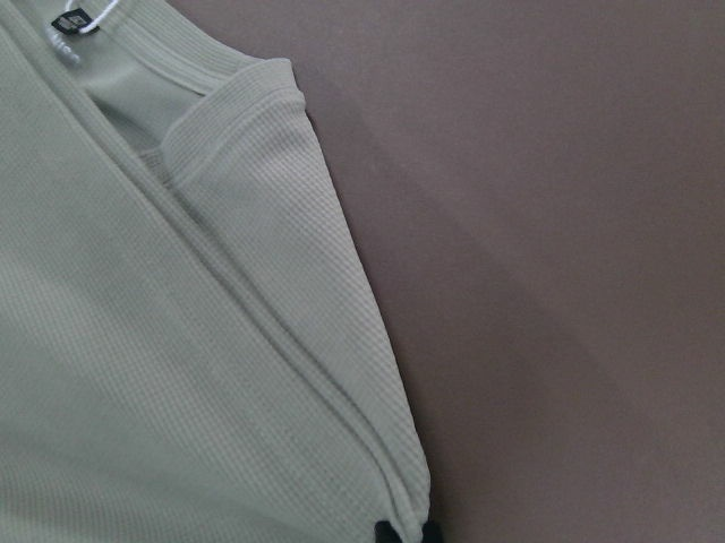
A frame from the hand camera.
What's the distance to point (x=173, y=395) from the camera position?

186 mm, roughly.

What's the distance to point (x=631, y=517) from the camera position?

189 mm, roughly.

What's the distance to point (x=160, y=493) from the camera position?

186 mm, roughly.

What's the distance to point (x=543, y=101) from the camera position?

201 mm, roughly.

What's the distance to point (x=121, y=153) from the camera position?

217 mm, roughly.

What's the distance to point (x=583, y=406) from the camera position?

193 mm, roughly.

